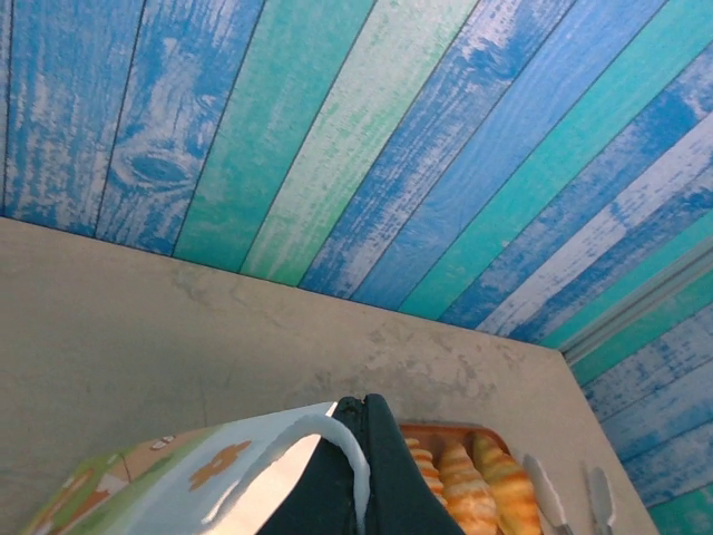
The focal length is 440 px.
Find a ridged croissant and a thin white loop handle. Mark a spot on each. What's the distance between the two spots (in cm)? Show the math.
Ridged croissant: at (466, 493), depth: about 49.9 cm
Thin white loop handle: at (342, 437), depth: about 7.2 cm
Gap across the image: about 26.5 cm
Depth gap = 49.9 - 7.2 = 42.7 cm
Straight-line distance = sqrt(gap across the image^2 + depth gap^2) = sqrt(26.5^2 + 42.7^2) = 50.3 cm
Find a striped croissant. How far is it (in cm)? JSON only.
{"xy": [427, 459], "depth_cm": 51.2}
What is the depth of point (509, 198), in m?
0.635
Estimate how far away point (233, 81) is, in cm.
45.2
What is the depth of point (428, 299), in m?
0.767
